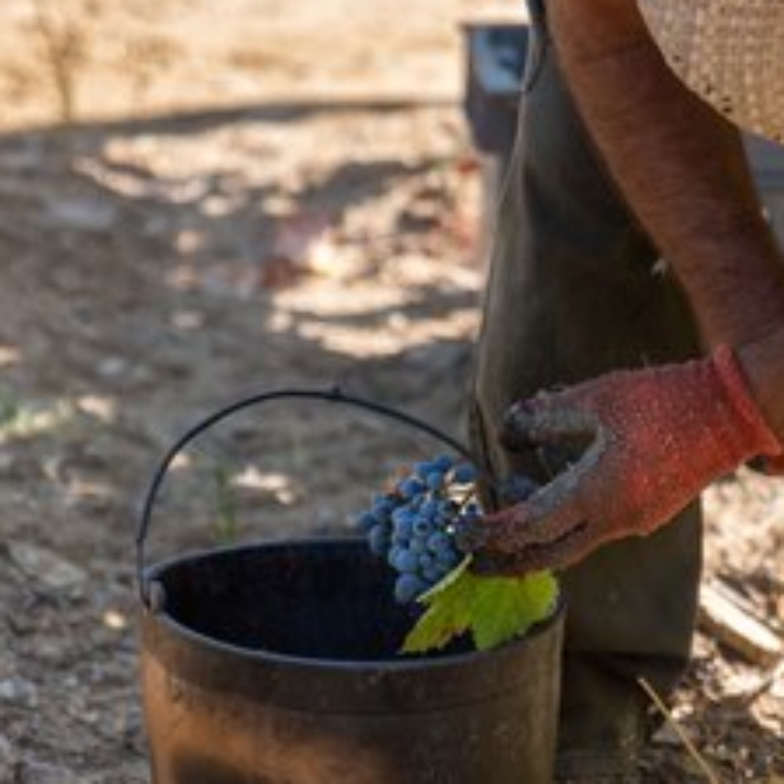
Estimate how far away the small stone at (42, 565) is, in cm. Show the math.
Edge pixels: (8, 548), (83, 586)
True size: about 12.8 cm
Apparent size = sqrt((83 - 8)^2 + (586 - 548)^2) = 84 px
Focal length: about 2760 px
Depth = focal length * true size / apparent size = 2760 * 12.8 / 84 = 420.6 cm
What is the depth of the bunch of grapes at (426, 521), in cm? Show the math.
Edge pixels: (374, 554), (475, 468)
True size: about 12.9 cm
Apparent size = sqrt((475 - 374)^2 + (554 - 468)^2) = 133 px
Depth = focal length * true size / apparent size = 2760 * 12.9 / 133 = 267.7 cm
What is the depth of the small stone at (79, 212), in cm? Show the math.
Edge pixels: (43, 212), (115, 216)
True size: about 15.3 cm
Apparent size = sqrt((115 - 43)^2 + (216 - 212)^2) = 72 px
Depth = focal length * true size / apparent size = 2760 * 15.3 / 72 = 586.5 cm
